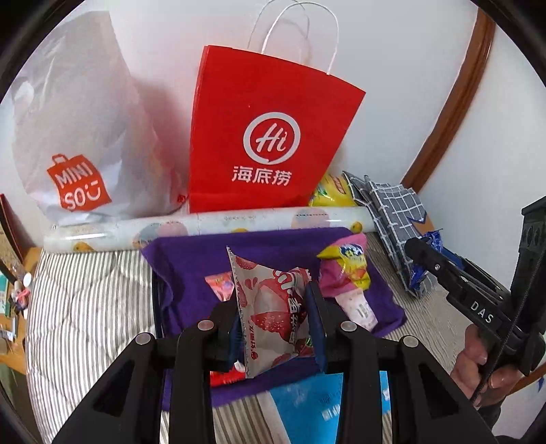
Depth of the long patterned paper roll located at (211,225) from the viewer?
1. 41.0 centimeters
2. 28.4 centimeters
3. 59.3 centimeters

2. 28.4 centimeters

Is the small red-orange sachet located at (219,284) nearer than 40 centimeters to the camera or not?
1. No
2. Yes

2. Yes

Let me know whether the spot at (244,233) is farther from the camera than 14 centimeters.
1. No
2. Yes

2. Yes

Depth of the pink-and-yellow wrapped snack located at (344,269) from the viewer?
1. 55.7 centimeters
2. 28.6 centimeters
3. 210.9 centimeters
4. 108.3 centimeters

2. 28.6 centimeters

i need the depth for the purple cloth located at (191,260)
1. 58.9 centimeters
2. 127.6 centimeters
3. 27.2 centimeters

3. 27.2 centimeters

camera to the spot at (240,305) distance pls
1. 18.9 centimeters
2. 8.9 centimeters

2. 8.9 centimeters

